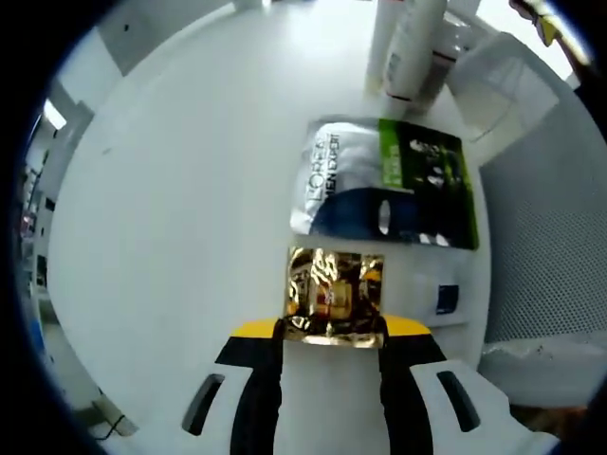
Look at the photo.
Which is closer to where the photo was taken from, the crinkly gold foil sachet @ column 335, row 296 or the surface at column 165, row 161? Checking the crinkly gold foil sachet @ column 335, row 296 against the surface at column 165, row 161, the one with less depth is the crinkly gold foil sachet @ column 335, row 296.
Need to know how much deeper the surface at column 230, row 95 is than the surface at column 230, row 187. (Unit: centimetres) From the camera, the surface at column 230, row 95 is more distant than the surface at column 230, row 187 by 3.1 cm.
The surface at column 166, row 163 — depth, in centimetres? The picture puts the surface at column 166, row 163 at a depth of 16.2 cm.
At what distance from the camera does the surface at column 396, row 266 appear, in centimetres? Along the camera's viewing axis, the surface at column 396, row 266 is 13.4 cm out.
What distance separates the surface at column 391, row 260 from the camera, in centimetres? The camera is separated from the surface at column 391, row 260 by 13.5 cm.
